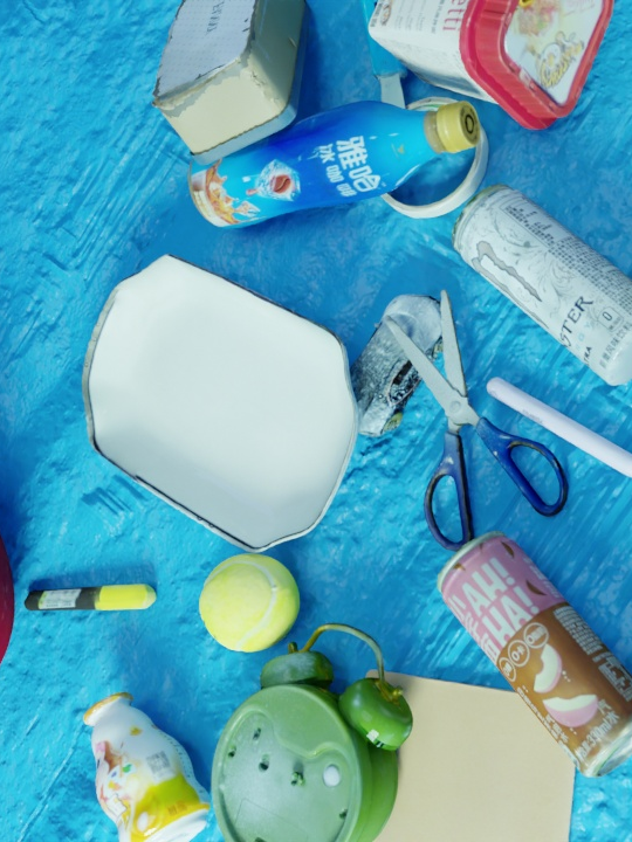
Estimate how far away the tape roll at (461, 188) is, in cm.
75.5
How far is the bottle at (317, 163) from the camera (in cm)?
74.0
